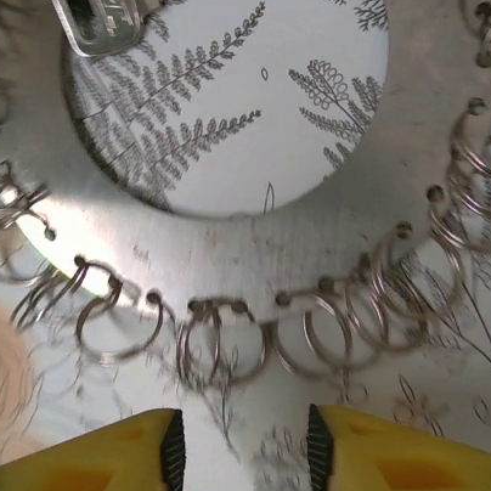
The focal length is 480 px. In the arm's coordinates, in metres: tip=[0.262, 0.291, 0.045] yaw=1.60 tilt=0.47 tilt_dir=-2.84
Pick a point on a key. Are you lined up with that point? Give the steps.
Key: pixel (103, 11)
Going straight down, the gripper lands at: (261, 385)
Error right in the image ≈ -0.041 m
Error up in the image ≈ 0.101 m
Image right, in the arm's axes = (cos(yaw), sin(yaw)) = (cos(1.60), sin(1.60)) = (-0.029, 1.000)
Image up, in the arm's axes = (-sin(yaw), cos(yaw)) = (-1.000, -0.029)
Move = error right × image right + error up × image up = -0.041 × (-0.029, 1.000) + 0.101 × (-1.000, -0.029) = (-0.100, -0.044) m
Goal = tip + move = (0.262, 0.291) + (-0.100, -0.044) = (0.162, 0.247) m
Length of the move = √((-0.100)² + (-0.044)²) = 0.109 m
Lined up (within 0.02 m)? 0.109 ≥ 0.02, so no
